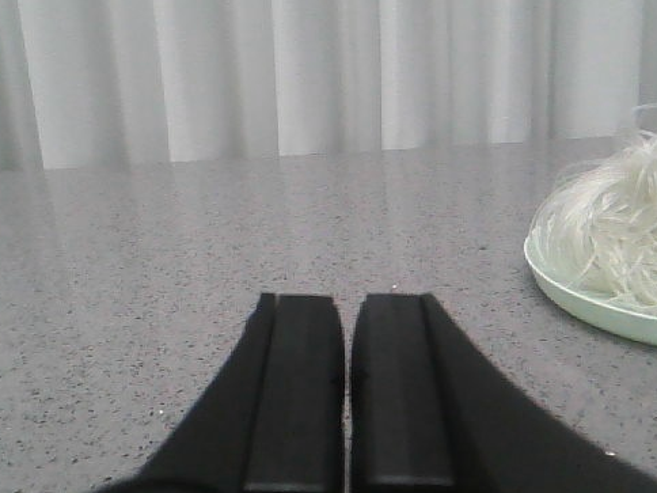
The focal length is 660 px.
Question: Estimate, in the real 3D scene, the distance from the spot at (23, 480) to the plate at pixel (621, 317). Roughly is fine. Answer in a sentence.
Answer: A straight line from the spot at (23, 480) to the plate at pixel (621, 317) would be 28 centimeters long.

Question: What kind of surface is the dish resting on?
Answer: A grey tabletop or counter

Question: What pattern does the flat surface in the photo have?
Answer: Fine speckles

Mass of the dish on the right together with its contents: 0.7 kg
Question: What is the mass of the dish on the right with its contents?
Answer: The dish and its contents have a mass of 0.7 kg.

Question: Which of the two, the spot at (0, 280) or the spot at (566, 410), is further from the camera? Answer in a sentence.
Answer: Comparing how far the spot at (0, 280) and the spot at (566, 410) are from the camera, the farther is the spot at (0, 280).

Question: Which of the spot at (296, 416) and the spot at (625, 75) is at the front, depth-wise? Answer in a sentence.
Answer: Between the spot at (625, 75) and the spot at (296, 416), the nearer to the camera turns out to be the spot at (296, 416).

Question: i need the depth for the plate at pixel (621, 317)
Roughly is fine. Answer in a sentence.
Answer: Judging by eye, the plate at pixel (621, 317) is 33 centimeters from the camera.

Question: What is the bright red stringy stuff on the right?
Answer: It's pale whitish, not red

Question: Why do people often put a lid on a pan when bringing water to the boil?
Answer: The lid traps heat, so the water boils sooner.

